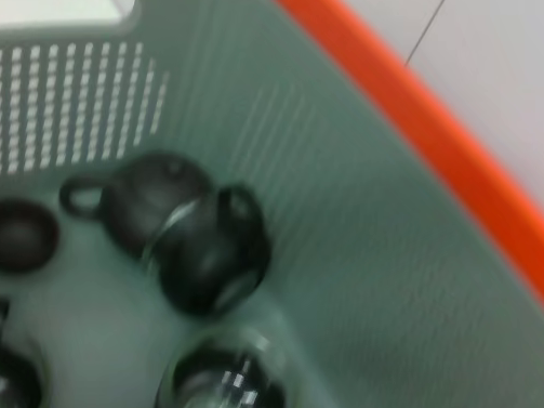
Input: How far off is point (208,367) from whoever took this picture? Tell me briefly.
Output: Point (208,367) appears at a camera distance of 38.9 cm.
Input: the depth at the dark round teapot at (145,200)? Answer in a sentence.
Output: The distance between the lens and the dark round teapot at (145,200) is 40.4 cm.
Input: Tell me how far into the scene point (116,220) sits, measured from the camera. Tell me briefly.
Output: The distance between the lens and point (116,220) is 41.5 cm.
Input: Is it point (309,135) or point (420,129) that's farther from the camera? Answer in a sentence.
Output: Comparing how far point (309,135) and point (420,129) are from the camera, the farther is point (309,135).
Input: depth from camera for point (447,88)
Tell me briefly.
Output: The image puts point (447,88) at a depth of 34.9 cm.
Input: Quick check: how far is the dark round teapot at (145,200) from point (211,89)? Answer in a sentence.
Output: distance from the dark round teapot at (145,200) to point (211,89) is roughly 8.2 cm
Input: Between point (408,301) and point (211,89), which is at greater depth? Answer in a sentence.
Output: Ranking point (408,301) and point (211,89) by depth, the farther comes out as point (211,89).
